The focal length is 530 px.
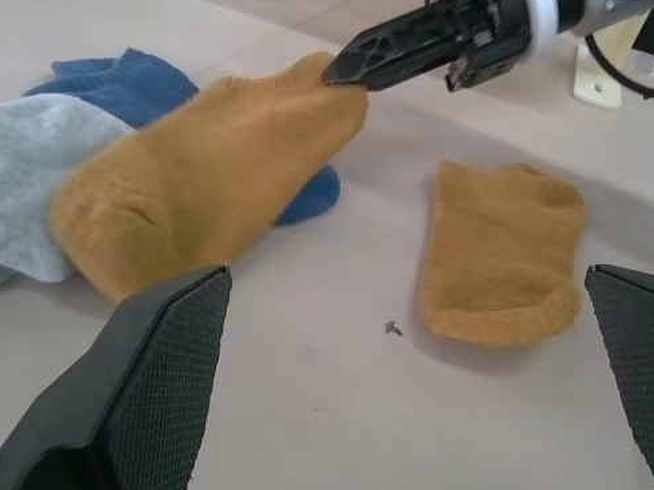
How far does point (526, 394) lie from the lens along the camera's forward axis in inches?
8.18

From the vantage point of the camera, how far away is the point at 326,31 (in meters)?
0.491

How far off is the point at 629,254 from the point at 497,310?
122 mm

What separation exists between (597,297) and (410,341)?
12.9 cm

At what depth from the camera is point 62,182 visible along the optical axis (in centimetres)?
21.3

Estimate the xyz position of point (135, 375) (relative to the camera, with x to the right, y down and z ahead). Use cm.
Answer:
(-2.3, 1.6, 6.6)

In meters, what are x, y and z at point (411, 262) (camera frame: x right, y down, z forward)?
(0.043, 0.009, 0.260)

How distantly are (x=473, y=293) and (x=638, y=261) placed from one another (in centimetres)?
12.6

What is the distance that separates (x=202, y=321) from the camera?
3.50 inches

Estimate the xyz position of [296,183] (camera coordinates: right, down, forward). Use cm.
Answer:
(-1.4, -3.0, 26.2)

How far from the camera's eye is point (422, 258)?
0.264m

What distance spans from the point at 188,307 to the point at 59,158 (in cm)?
16.9

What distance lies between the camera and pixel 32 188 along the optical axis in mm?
207

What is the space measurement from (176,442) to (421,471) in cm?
12.3

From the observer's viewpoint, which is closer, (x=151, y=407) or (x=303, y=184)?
(x=151, y=407)

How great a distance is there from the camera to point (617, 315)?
0.090 m

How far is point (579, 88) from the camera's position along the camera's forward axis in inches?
18.31

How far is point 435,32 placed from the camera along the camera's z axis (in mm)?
259

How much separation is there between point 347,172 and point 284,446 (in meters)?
0.176

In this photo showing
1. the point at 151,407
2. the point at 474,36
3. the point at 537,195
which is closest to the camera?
the point at 151,407

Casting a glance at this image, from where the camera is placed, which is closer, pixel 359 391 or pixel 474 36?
pixel 359 391

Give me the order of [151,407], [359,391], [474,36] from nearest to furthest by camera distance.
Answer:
[151,407], [359,391], [474,36]

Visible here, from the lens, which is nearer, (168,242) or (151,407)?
(151,407)
